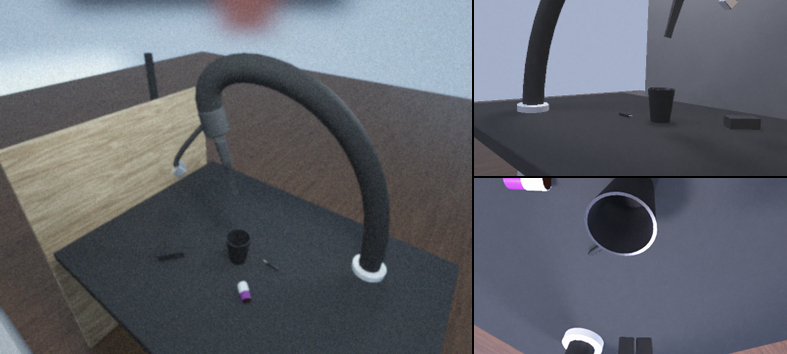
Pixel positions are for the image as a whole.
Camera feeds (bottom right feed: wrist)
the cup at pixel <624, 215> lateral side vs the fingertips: left
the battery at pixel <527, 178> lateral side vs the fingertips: left
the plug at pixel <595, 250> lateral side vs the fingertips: left
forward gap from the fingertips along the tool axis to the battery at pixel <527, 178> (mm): 204
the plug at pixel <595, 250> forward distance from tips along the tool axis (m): 0.235
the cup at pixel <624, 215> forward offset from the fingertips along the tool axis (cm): 19.9
